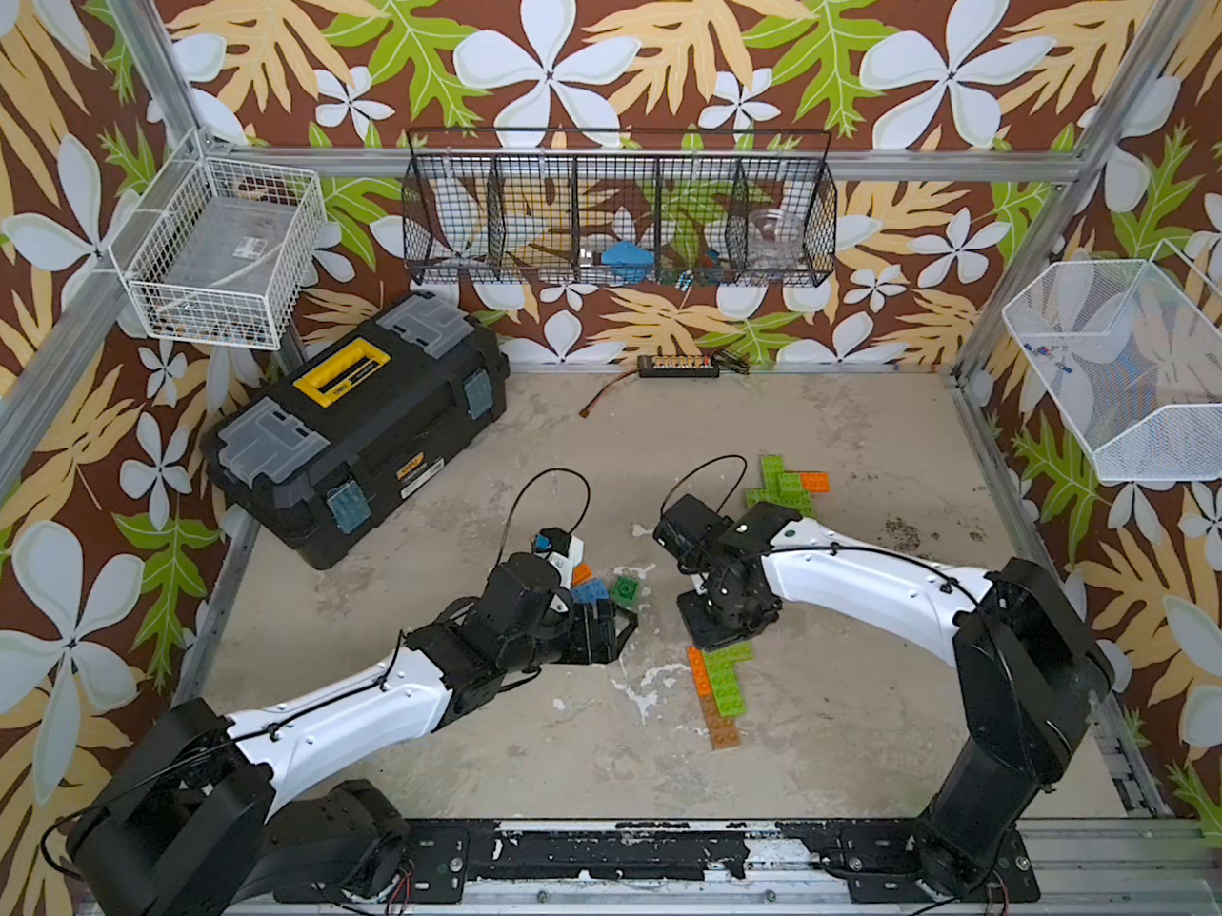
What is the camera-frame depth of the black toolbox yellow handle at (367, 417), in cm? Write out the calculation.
Edge pixels: (313, 358), (421, 476)
Actual span ≈ 22.5 cm
Span in the image = √((421 - 313)² + (476 - 358)²) = 160 px
Focal length ≈ 700 px
Depth = focal length × actual span / span in the image = 700 × 22.5 / 160 = 98.4 cm
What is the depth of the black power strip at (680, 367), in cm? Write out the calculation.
Edge pixels: (638, 367), (723, 367)
Actual span ≈ 14.8 cm
Span in the image = 723 - 638 = 85 px
Depth = focal length × actual span / span in the image = 700 × 14.8 / 85 = 121.9 cm
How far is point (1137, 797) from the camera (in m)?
0.825
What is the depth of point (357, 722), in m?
0.516
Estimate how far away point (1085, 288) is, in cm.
97.3
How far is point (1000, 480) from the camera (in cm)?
113.5
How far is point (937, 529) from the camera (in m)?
1.032
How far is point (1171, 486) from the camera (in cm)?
81.4
